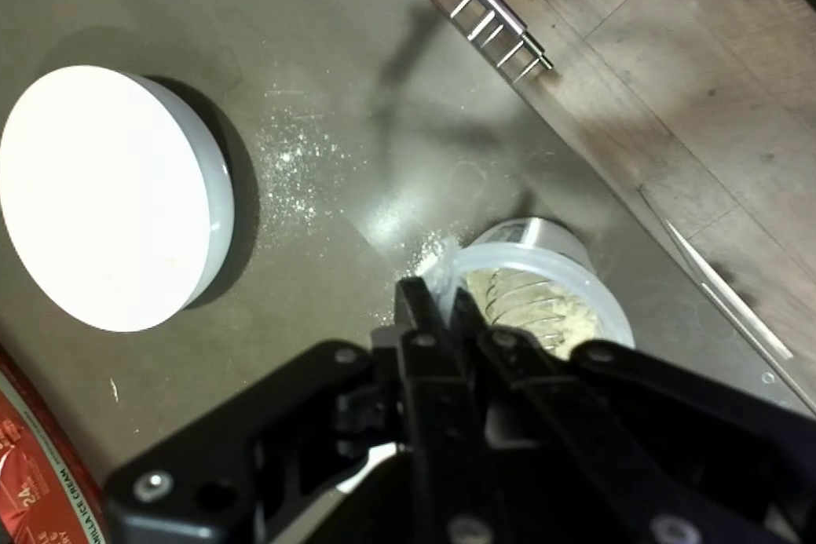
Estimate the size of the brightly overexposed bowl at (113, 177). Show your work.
Actual size ≈ 16.4 cm
Opposite edges: (33, 84), (191, 301)
Size in the image = √((191 - 33)² + (301 - 84)²) = 268 px
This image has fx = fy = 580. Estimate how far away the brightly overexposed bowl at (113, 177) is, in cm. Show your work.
Distance = focal length × actual size / size in the image = 580 × 16.4 / 268 = 35.5 cm
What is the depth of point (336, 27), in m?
0.340
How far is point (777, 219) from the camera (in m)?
1.046
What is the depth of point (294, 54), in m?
0.355
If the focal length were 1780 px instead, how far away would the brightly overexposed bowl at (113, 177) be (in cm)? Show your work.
Distance = focal length × actual size / size in the image = 1780 × 16.4 / 268 = 108.9 cm
